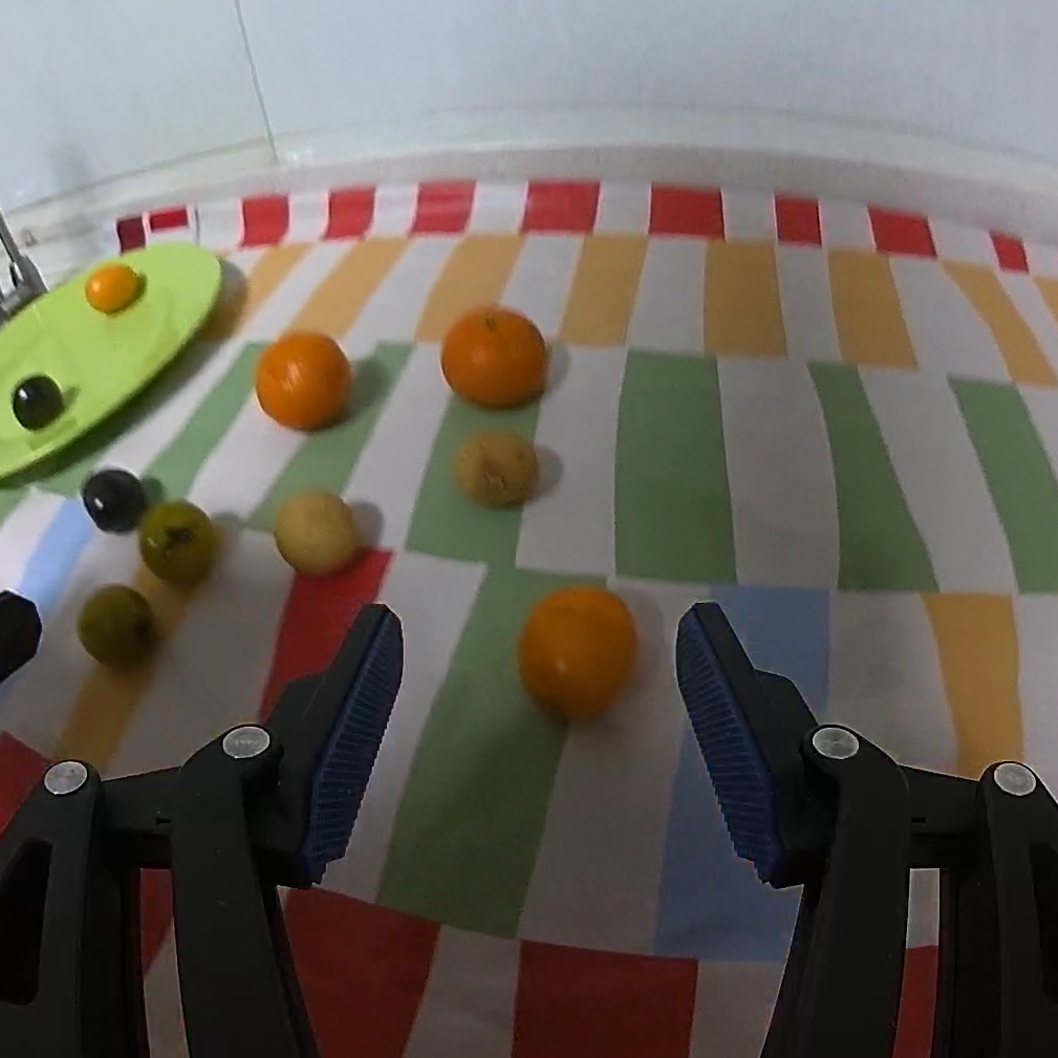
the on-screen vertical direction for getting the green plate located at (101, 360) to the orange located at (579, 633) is down
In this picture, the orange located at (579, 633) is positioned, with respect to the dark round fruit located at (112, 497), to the right.
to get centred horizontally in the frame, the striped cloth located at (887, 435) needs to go left.
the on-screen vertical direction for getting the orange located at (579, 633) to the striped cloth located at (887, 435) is up
